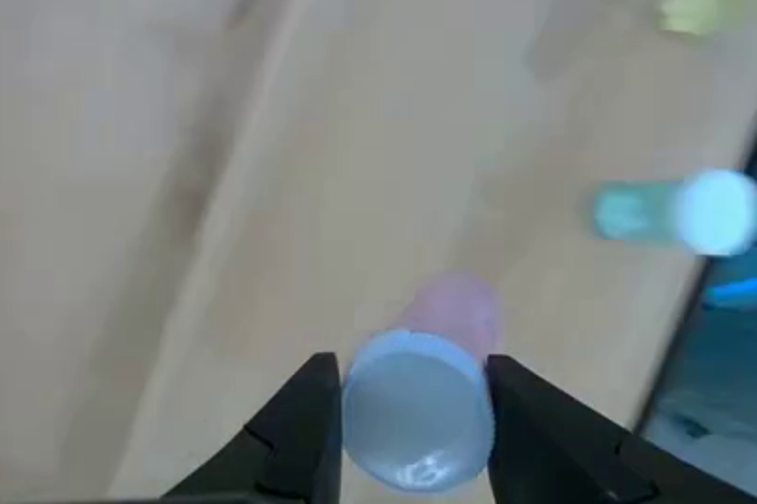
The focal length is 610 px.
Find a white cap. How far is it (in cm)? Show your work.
Location: (718, 212)
Endpoints: (719, 171), (719, 255)
Span in the image = 255 - 171 = 84 px
Actual span ~ 2.6 cm
Depth = focal length * actual span / span in the image = 610 * 2.6 / 84 = 18.9 cm
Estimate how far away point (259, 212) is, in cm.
22.9
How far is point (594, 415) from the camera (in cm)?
8.0
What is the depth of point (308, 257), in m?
0.23
